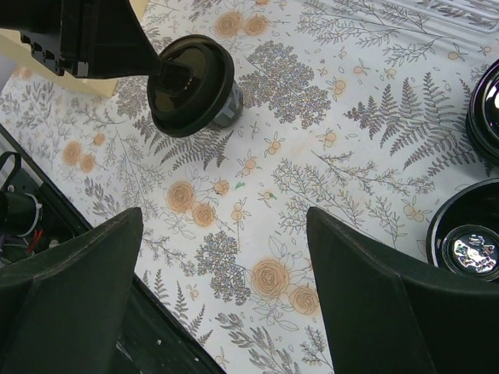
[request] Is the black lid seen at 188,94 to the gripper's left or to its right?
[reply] Looks like left.
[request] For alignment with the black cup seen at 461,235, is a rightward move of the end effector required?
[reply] Yes.
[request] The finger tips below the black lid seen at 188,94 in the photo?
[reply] Yes.
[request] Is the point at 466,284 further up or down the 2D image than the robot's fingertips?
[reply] The point at 466,284 is further down in the 2D image.
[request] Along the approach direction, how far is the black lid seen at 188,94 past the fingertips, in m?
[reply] The black lid seen at 188,94: 0.142 m.
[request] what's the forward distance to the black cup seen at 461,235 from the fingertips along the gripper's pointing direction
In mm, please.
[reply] 58 mm in the pointing direction.
